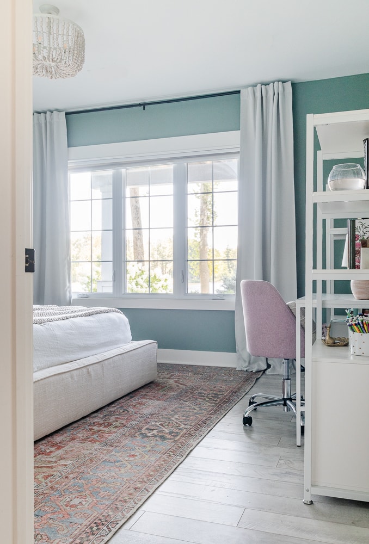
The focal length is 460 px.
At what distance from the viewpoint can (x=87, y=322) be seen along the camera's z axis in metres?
3.16

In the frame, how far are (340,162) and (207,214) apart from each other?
1.35 m

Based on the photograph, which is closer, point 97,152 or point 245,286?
point 245,286

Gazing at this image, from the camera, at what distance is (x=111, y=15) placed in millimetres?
3148

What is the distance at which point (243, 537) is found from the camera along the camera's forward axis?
1.56 metres

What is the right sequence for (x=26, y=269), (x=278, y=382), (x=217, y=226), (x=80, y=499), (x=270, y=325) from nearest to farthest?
(x=26, y=269), (x=80, y=499), (x=270, y=325), (x=278, y=382), (x=217, y=226)

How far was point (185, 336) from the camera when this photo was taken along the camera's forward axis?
4.68 meters

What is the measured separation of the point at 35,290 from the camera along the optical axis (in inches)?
199

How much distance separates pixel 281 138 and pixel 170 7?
1.60 meters

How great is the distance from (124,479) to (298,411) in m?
0.97

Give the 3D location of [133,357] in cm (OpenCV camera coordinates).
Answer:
(-38, 64, 340)

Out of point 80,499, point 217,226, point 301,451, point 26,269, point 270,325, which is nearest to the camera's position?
point 26,269

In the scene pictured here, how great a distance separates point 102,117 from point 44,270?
5.83 feet

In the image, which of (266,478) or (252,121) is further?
(252,121)

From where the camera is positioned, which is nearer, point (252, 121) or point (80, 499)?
point (80, 499)

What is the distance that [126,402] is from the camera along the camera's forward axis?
3197 millimetres

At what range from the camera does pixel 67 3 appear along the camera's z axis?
3.01 metres

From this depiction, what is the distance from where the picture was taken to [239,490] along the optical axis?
6.26ft

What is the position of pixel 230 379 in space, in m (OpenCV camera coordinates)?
(0.39, 0.92, 3.90)

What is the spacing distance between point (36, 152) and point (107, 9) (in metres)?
2.35

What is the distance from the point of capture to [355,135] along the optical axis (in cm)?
210

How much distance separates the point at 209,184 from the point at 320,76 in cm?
141

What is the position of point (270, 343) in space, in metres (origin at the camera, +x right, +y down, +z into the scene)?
(0.52, 0.43, 2.76)
